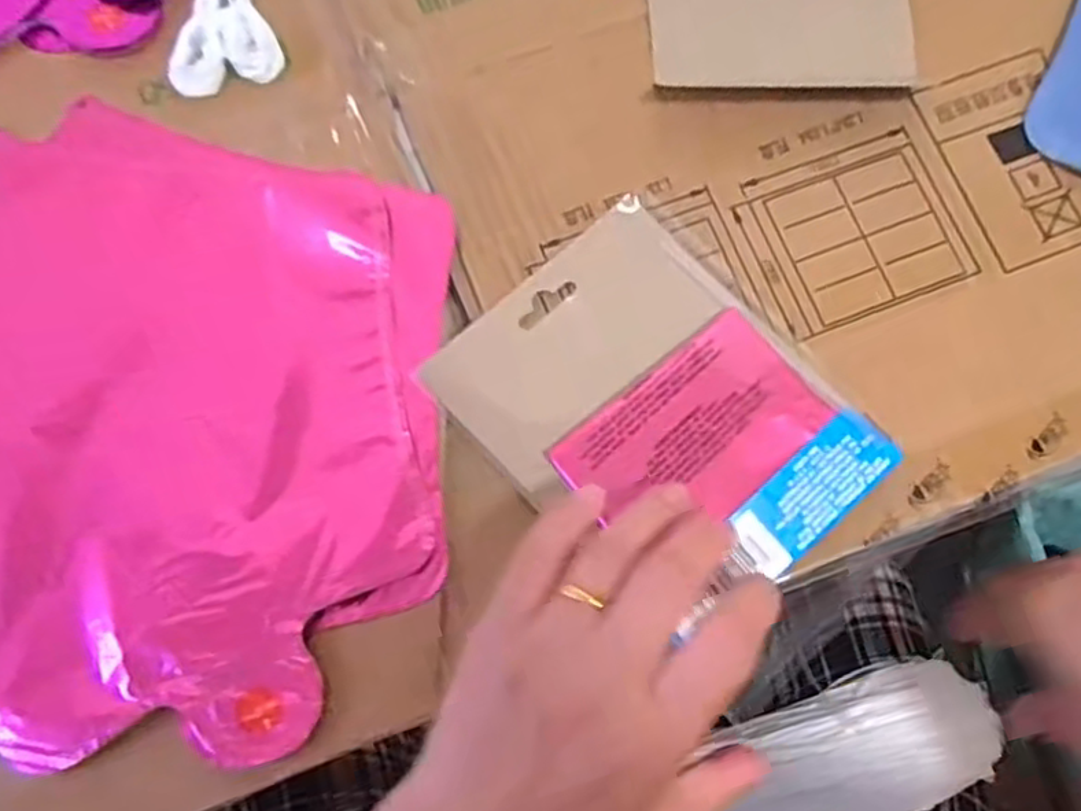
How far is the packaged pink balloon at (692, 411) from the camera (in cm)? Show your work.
Edges: (509, 292), (799, 561)
Actual size ≈ 15.0 cm
Size in pixels = √((799 - 509)² + (561 - 292)²) = 396 px
Focal length ≈ 850 px
Distance = focal length × actual size / size in pixels = 850 × 15.0 / 396 = 32.2 cm
